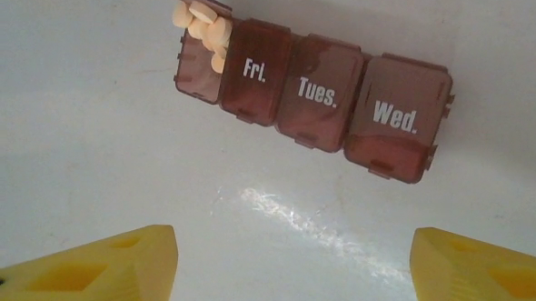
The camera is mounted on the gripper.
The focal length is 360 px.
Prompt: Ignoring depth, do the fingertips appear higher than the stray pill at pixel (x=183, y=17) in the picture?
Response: No

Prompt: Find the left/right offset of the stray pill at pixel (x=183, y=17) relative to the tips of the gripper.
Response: Left by 4.6cm

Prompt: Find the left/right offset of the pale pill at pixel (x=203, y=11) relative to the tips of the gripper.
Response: Left by 3.6cm

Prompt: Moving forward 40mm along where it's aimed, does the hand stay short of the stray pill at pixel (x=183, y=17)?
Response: Yes

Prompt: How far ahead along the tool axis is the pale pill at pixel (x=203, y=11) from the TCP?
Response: Approximately 7.3cm

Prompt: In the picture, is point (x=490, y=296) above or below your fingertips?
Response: Below

